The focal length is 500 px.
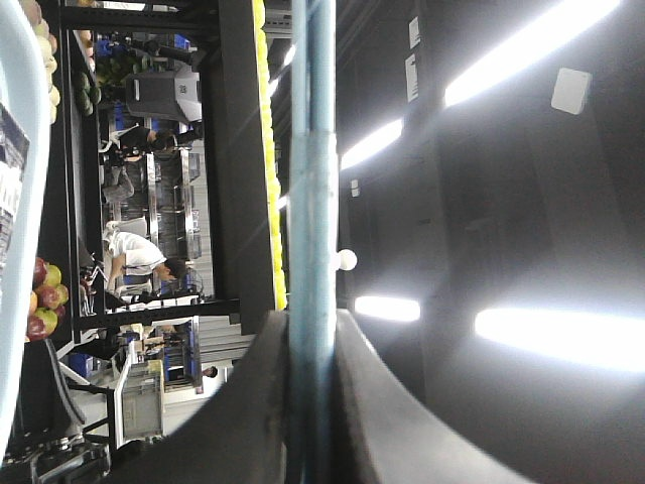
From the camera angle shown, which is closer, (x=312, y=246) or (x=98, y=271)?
(x=312, y=246)

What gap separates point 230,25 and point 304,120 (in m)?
1.55

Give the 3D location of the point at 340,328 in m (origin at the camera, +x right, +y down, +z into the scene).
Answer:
(0.006, 0.022, 0.103)

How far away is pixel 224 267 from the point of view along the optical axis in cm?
201.9

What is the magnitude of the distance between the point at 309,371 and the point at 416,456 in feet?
0.13

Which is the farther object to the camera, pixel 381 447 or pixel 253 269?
pixel 253 269

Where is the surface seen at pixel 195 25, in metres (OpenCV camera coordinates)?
(-0.427, -0.720, 1.850)

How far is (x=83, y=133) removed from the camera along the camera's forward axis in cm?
237.5

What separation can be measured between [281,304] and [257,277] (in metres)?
0.11

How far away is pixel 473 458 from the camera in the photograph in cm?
6.3

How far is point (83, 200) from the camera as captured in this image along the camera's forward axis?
231.7cm

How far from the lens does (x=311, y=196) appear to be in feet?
0.31

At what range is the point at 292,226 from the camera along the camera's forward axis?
0.10 m

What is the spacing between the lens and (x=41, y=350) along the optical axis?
0.36 metres

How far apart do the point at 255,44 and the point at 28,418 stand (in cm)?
132.8

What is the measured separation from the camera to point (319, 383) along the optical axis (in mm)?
103

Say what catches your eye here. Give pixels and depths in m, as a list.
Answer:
- blue handle (310, 150): 0.095 m

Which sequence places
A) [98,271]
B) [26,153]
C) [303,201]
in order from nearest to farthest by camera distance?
[303,201] < [26,153] < [98,271]
